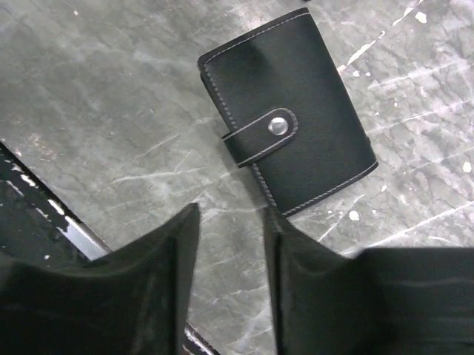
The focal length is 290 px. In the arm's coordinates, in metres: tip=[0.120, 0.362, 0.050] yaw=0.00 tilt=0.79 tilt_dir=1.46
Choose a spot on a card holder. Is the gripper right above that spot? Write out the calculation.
Card holder: pixel (289, 151)
Going straight down, the gripper lands at: (230, 195)
Error right in the picture: about 0.032 m
Error up in the picture: about 0.029 m
Picture right, in the arm's axes = (cos(yaw), sin(yaw)) = (cos(0.00), sin(0.00)) = (1.000, 0.000)
Picture up, in the arm's axes = (-sin(yaw), cos(yaw)) = (0.000, 1.000)
Move = error right * picture right + error up * picture up = 0.032 * (1.000, 0.000) + 0.029 * (0.000, 1.000) = (0.032, 0.029) m
New position = tip + move = (0.120, 0.362) + (0.032, 0.029) = (0.152, 0.391) m
Length of the move = sqrt(0.032^2 + 0.029^2) = 0.043 m
Lined up (within 0.02 m)? 0.043 >= 0.02, so no
